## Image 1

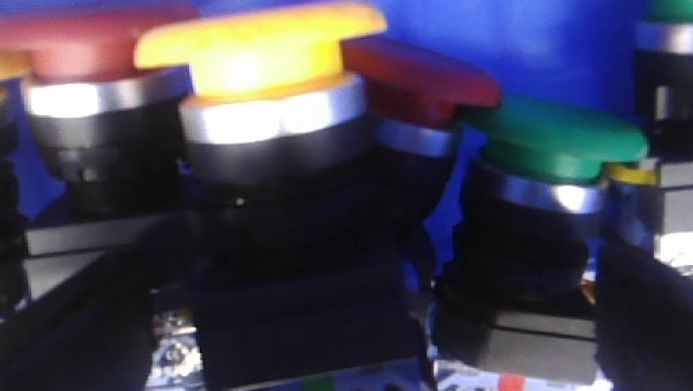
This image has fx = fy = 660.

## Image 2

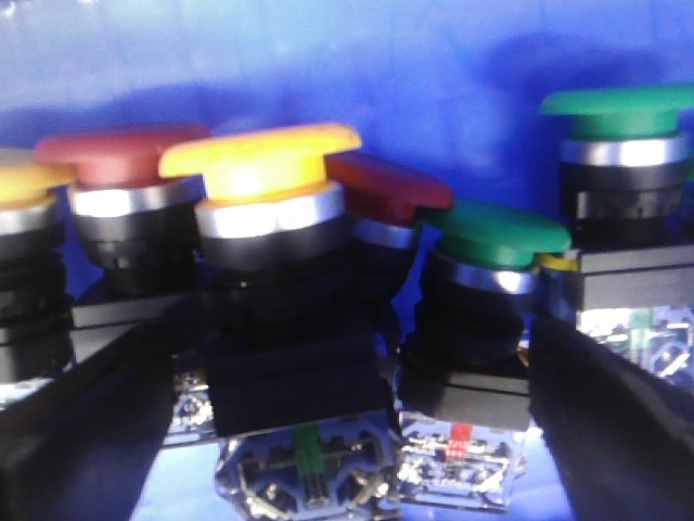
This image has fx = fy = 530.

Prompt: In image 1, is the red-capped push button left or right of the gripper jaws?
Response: left

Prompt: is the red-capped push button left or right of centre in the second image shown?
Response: left

